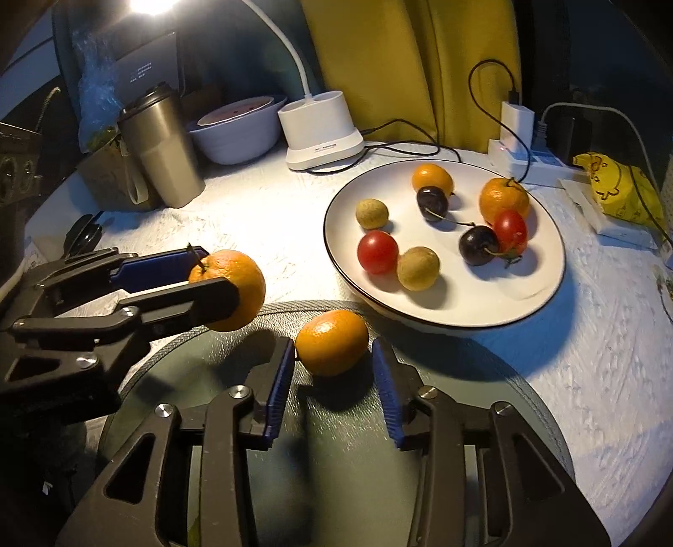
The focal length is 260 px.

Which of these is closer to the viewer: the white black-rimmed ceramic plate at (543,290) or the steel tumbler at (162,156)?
the white black-rimmed ceramic plate

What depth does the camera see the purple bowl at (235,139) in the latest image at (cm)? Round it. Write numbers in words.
twenty-nine centimetres

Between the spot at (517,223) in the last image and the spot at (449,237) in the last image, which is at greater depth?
the spot at (449,237) in the last image

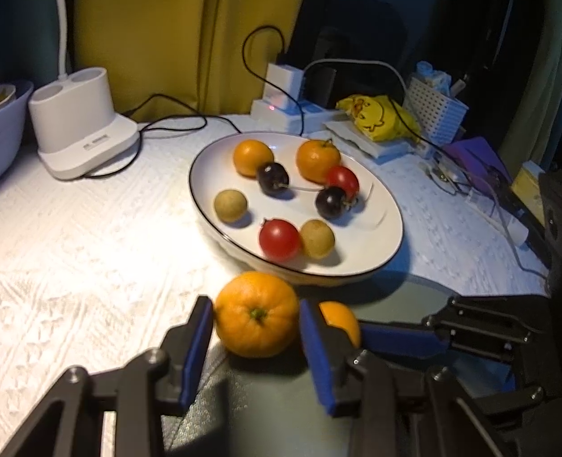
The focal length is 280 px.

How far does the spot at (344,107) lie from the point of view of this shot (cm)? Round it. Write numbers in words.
thirty-six centimetres

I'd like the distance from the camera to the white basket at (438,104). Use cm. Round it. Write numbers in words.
thirty-nine centimetres

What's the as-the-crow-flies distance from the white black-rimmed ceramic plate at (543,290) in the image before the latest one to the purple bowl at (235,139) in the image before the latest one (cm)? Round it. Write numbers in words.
thirty-six centimetres

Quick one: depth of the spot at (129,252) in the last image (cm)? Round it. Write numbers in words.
sixteen centimetres

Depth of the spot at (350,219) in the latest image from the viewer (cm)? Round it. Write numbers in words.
twenty-four centimetres

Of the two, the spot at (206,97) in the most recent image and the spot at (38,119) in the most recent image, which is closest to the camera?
the spot at (38,119) in the most recent image

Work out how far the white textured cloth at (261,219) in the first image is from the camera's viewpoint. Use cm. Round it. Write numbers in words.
twenty-four centimetres

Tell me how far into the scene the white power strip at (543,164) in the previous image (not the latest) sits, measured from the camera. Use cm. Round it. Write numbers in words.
twenty centimetres

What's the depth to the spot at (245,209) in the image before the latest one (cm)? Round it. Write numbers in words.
twenty-six centimetres

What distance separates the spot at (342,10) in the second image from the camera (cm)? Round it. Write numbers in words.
thirty-seven centimetres

